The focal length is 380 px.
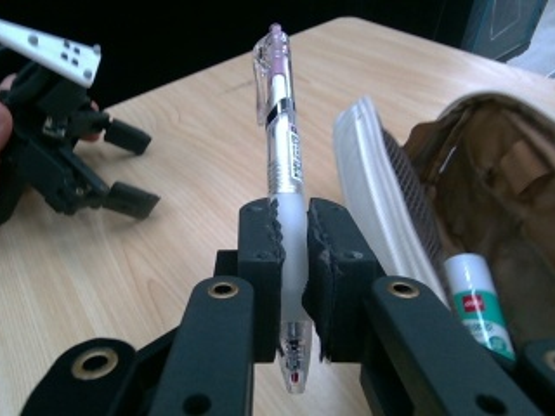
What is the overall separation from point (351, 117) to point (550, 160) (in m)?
0.100

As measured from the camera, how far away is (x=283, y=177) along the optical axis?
106 mm

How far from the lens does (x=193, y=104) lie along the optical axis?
17.23 inches

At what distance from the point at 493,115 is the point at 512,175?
0.047 metres

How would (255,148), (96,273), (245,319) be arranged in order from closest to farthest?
(245,319), (96,273), (255,148)

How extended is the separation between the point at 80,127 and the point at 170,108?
0.135 meters

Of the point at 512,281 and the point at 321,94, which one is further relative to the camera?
the point at 321,94

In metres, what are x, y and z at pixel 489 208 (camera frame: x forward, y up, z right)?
(0.228, -0.001, 0.125)

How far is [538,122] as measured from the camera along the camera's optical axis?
19.9 centimetres

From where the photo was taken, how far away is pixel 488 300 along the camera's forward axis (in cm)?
21.4

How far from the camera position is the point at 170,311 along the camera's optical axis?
24.8 cm

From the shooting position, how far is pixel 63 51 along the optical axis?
247mm

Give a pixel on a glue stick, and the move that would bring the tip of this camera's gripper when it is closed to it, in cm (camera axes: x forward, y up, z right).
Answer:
(476, 300), offset (10.1, -4.3, 10.7)

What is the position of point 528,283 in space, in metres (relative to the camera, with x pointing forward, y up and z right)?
(0.201, -0.039, 0.130)

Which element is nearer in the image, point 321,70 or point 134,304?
point 134,304

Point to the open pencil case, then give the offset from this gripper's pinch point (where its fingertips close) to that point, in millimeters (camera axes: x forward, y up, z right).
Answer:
[502,174], offset (106, 28, 124)

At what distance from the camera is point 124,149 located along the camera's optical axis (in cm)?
38.3

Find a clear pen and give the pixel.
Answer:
(280, 146)

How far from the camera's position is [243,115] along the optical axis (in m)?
0.414

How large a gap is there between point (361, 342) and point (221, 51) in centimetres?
115.4
